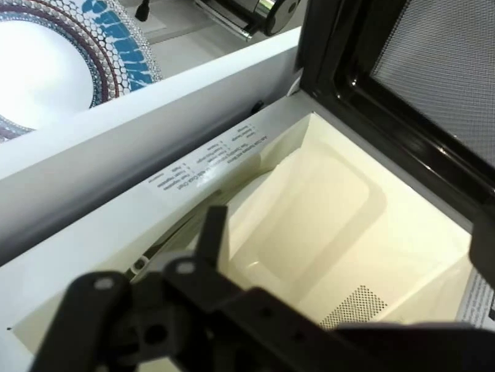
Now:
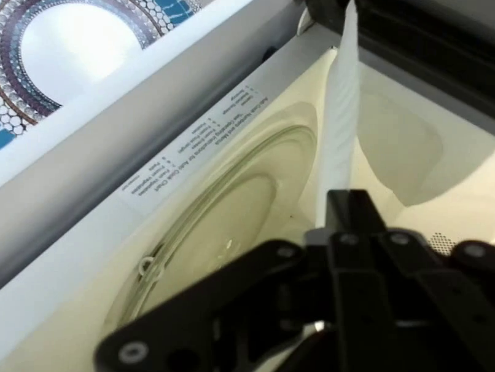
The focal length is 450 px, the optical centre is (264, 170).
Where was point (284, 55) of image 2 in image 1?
[279, 107]
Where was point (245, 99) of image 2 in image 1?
[249, 133]
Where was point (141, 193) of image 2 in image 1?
[166, 189]
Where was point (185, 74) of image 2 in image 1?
[209, 100]
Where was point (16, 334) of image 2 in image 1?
[52, 289]
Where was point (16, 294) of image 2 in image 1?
[52, 253]
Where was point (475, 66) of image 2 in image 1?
[424, 145]
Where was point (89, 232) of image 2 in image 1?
[120, 212]
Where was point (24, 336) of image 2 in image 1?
[58, 293]
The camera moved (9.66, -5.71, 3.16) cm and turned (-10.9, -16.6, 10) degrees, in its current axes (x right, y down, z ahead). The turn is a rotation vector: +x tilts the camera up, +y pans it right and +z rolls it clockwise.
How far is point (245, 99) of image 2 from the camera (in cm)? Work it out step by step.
Match in image 1: (249, 133)
Lens distortion: small
Without the rotation = (249, 133) rotated by (10.9, 16.6, -10) degrees = (369, 33)
Shift in x = 369 - 245 = 124 px
Pixels from centre = 369 - 264 = 105 px
Depth = (focal length * move right - pixels from centre * move ahead) / shift = (450 * 9.66 - 105 * 3.16) / 124 = (4347 - 331.8) / 124 = 4015.2 / 124 = 32.4 cm
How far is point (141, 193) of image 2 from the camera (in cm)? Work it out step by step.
Match in image 1: (166, 189)
Lens distortion: small
Without the rotation = (166, 189) rotated by (10.9, 16.6, -10) degrees = (295, 108)
Shift in x = 295 - 141 = 154 px
Pixels from centre = 295 - 264 = 31 px
Depth = (focal length * move right - pixels from centre * move ahead) / shift = (450 * 9.66 - 31 * 3.16) / 154 = (4347 - 97.96) / 154 = 4249.04 / 154 = 27.6 cm
